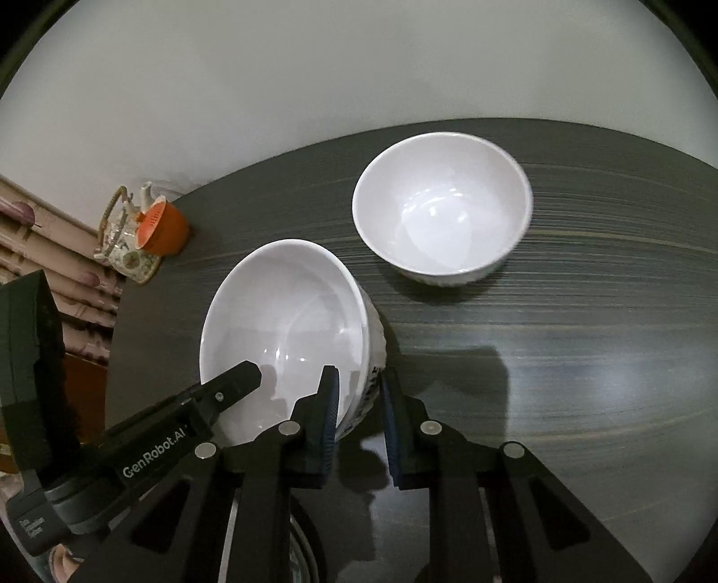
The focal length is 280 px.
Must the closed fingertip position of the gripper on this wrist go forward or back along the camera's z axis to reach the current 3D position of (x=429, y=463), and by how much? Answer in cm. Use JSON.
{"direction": "back", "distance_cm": 6.3}

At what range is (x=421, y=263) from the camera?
0.191 metres

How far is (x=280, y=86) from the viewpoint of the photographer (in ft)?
0.708

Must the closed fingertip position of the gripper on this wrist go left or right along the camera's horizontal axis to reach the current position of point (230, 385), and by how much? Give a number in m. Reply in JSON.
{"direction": "left", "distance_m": 0.068}

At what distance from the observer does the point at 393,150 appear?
6.94 inches

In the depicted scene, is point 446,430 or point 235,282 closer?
point 446,430

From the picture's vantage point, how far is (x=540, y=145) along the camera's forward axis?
7.57 inches

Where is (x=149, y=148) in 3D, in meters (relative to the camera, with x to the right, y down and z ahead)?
(-0.322, -0.239, 0.287)

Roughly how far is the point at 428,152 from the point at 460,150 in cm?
2.4

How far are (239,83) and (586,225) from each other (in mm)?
359

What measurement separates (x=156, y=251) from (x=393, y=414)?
15.48 inches

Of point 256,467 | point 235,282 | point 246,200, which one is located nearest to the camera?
point 256,467

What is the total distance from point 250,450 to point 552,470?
18.8 centimetres

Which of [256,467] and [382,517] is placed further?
[382,517]

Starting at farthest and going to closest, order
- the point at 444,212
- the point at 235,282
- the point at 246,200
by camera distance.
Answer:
the point at 246,200
the point at 444,212
the point at 235,282

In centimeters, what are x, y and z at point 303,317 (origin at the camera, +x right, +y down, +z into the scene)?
(-3.3, 0.9, 16.6)

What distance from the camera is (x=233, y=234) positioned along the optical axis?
0.306 metres

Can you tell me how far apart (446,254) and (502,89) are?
0.188 metres

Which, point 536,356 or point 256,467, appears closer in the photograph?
point 256,467

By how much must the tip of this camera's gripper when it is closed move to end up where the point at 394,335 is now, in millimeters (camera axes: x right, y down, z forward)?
(26, -13, 70)

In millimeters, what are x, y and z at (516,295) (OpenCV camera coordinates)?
(112, -5, 173)

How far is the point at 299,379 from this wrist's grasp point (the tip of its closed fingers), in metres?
0.050

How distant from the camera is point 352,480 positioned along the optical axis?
0.176 metres

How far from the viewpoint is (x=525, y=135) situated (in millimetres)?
201

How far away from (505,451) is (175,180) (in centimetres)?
53.7

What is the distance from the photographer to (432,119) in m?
0.243

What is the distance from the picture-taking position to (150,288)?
36.8 centimetres
